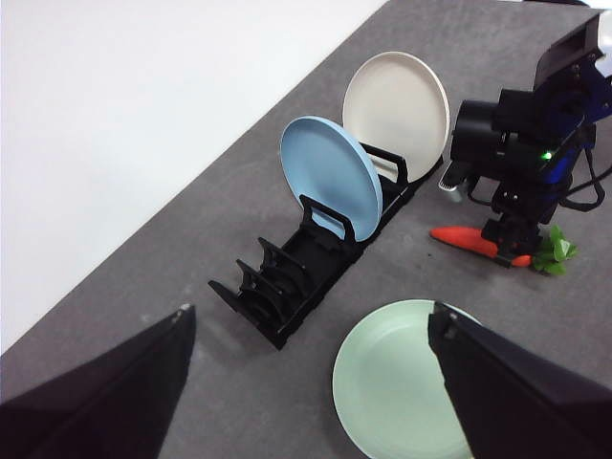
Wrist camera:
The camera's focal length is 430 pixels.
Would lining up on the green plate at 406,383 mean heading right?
Yes.
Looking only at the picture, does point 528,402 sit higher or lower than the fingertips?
Lower.
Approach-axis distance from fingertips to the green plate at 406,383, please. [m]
0.316 meters.
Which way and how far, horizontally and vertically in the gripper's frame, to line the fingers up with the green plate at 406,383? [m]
Right: 0.114 meters / down: 0.289 meters.
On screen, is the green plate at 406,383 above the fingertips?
No.
